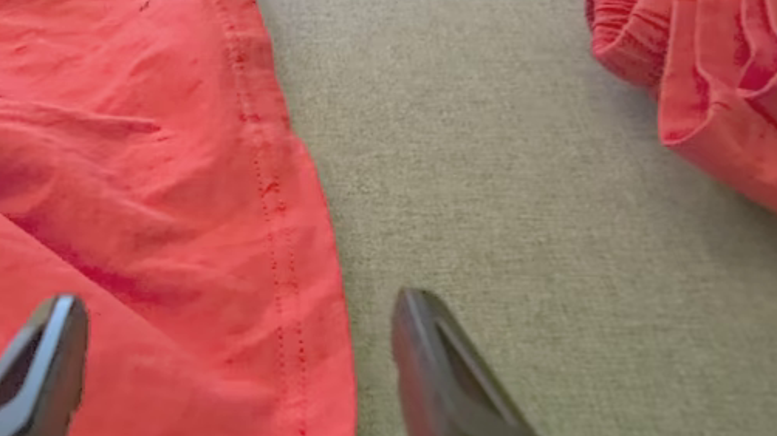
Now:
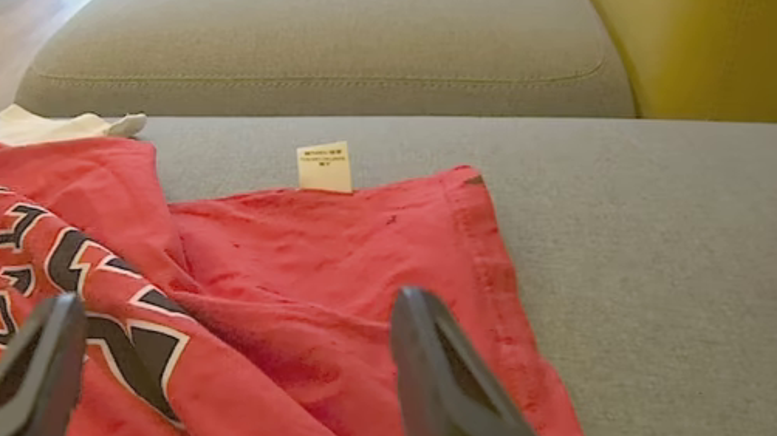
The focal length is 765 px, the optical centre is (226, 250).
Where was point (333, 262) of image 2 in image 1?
[76, 58]
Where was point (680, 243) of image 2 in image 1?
[462, 5]
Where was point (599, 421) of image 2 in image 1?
[355, 195]
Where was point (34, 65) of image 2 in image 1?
out of view
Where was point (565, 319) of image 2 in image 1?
[329, 93]
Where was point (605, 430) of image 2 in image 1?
[360, 204]
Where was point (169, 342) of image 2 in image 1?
out of view
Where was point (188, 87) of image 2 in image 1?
out of view
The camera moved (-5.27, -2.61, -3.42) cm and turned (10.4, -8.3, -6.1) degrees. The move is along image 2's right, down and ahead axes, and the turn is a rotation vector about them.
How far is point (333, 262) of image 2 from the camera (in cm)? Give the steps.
Match in image 1: (76, 58)
Lens distortion: small
Without the rotation = (76, 58) rotated by (-10.4, 8.3, 6.1) degrees = (204, 194)
Disparity in x = 204 − 333 = -129 px
Pixels from centre = 204 − 226 = -22 px
Depth = (focal length × move right − pixels from centre × move ahead) / disparity = (765 × (-5.27) − (-22) × (-3.42)) / (-129) = (-4031.55 − 75.24) / (-129) = -4106.79 / (-129) = 31.8 cm
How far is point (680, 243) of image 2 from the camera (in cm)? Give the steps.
Match in image 1: (462, 5)
Lens distortion: small
Without the rotation = (462, 5) rotated by (-10.4, 8.3, 6.1) degrees = (596, 174)
Disparity in x = 596 − 680 = -84 px
Pixels from centre = 596 − 226 = 370 px
Depth = (focal length × move right − pixels from centre × move ahead) / disparity = (765 × (-5.27) − 370 × (-3.42)) / (-84) = (-4031.55 − (-1265.4)) / (-84) = -2766.15 / (-84) = 32.9 cm
